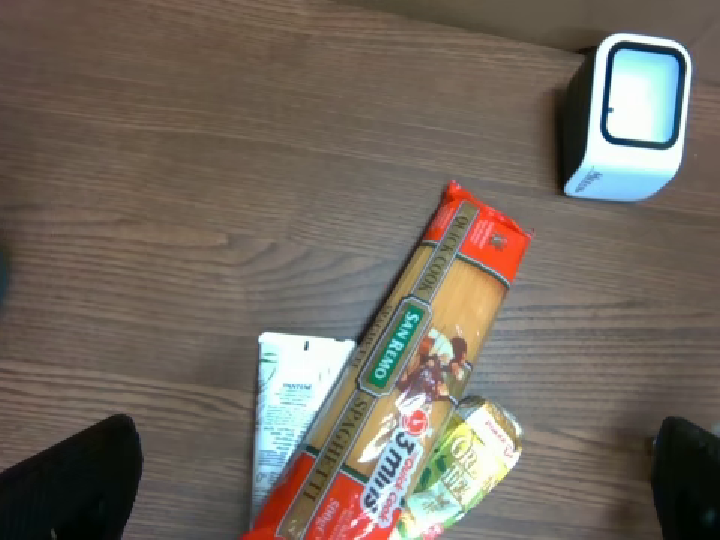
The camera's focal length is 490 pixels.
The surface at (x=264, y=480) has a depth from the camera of 34.5 cm.
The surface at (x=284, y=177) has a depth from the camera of 42.9 cm.
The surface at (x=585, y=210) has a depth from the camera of 44.6 cm.
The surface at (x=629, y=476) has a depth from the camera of 38.4 cm.
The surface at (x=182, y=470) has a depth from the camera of 36.2 cm.
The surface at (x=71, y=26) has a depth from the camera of 45.0 cm.
